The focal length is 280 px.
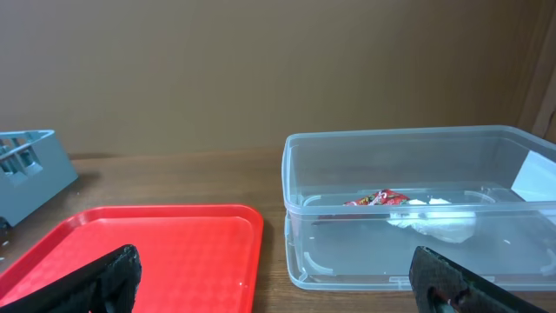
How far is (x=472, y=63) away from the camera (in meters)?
0.55

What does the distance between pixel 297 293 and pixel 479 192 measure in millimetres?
320

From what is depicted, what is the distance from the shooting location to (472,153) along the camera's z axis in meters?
0.41

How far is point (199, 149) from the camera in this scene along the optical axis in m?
0.64

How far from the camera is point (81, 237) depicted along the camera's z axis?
395mm

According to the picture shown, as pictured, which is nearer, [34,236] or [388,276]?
[388,276]

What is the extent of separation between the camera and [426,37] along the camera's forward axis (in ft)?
1.73

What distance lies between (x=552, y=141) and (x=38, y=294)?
733mm

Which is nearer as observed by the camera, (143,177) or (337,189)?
(337,189)

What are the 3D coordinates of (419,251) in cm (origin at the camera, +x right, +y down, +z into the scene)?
(4.7, 3.1, 9.1)

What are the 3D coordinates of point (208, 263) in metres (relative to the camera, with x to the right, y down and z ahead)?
(-0.081, 0.130, 0.340)

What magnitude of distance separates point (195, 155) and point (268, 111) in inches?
7.40

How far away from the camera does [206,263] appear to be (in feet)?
1.11

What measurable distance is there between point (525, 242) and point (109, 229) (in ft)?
1.77

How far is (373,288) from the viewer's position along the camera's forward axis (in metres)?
0.29

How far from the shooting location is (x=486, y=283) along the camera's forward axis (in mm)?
67

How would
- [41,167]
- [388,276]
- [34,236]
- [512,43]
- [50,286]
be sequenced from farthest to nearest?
[512,43]
[41,167]
[34,236]
[388,276]
[50,286]

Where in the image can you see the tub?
[417, 216]
